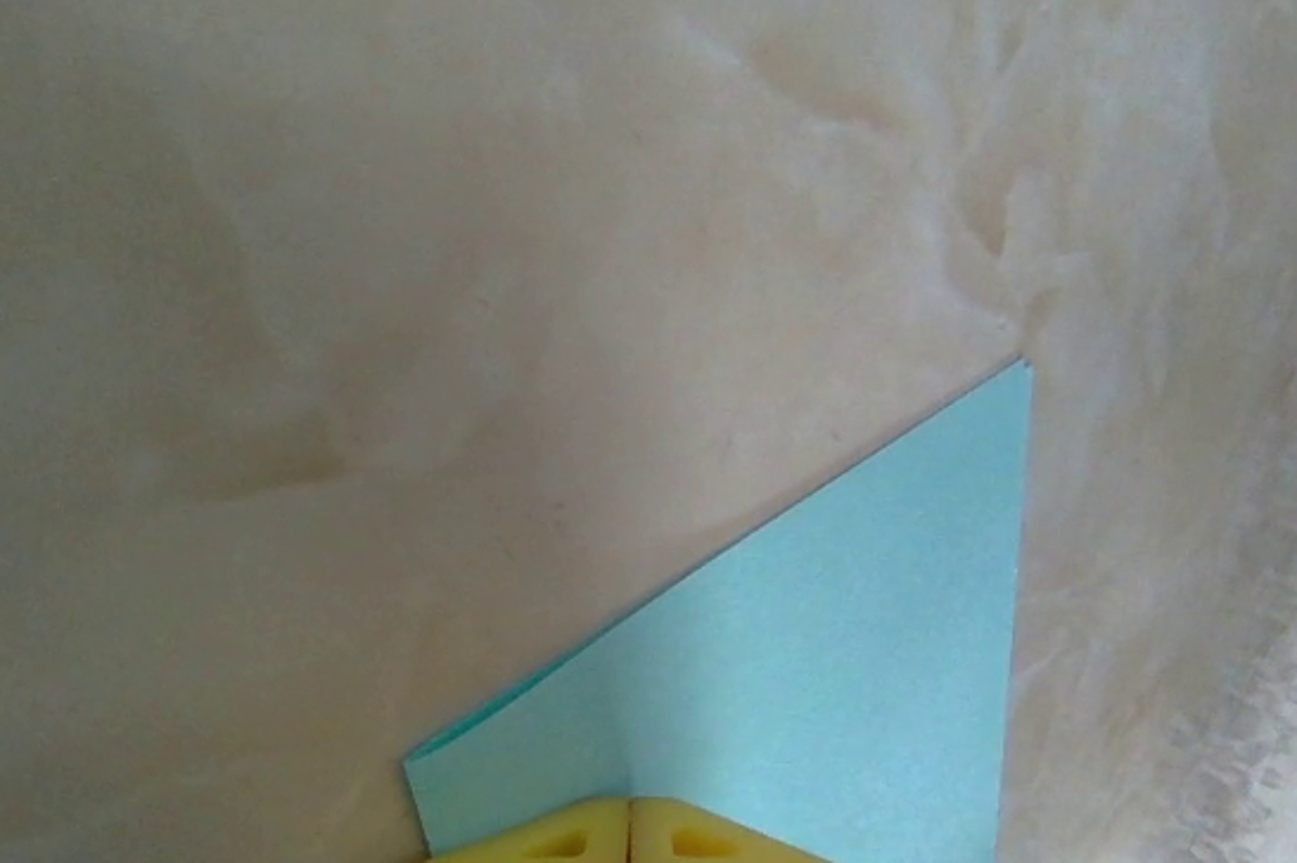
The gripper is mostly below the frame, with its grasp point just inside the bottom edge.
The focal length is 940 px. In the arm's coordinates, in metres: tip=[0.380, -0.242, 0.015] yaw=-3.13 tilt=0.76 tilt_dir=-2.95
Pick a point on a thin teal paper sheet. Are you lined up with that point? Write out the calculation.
Thin teal paper sheet: at (807, 693)
Going straight down, the gripper lands at: (620, 836)
Gap right in the picture ≈ 0.029 m
Gap up in the picture ≈ 0.006 m
Picture right, in the arm's axes = (cos(yaw), sin(yaw)) = (cos(-3.13), sin(-3.13)) = (-1.000, -0.012)
Picture up, in the arm's axes = (-sin(yaw), cos(yaw)) = (0.012, -1.000)
Move = gap right × picture right + gap up × picture up = 0.029 × (-1.000, -0.012) + 0.006 × (0.012, -1.000) = (-0.029, -0.006) m
Target = tip + move = (0.380, -0.242) + (-0.029, -0.006) = (0.351, -0.248) m
Length of the move = √((-0.029)² + (-0.006)²) = 0.030 m
Lined up (within 0.02 m)? 0.030 ≥ 0.02, so no
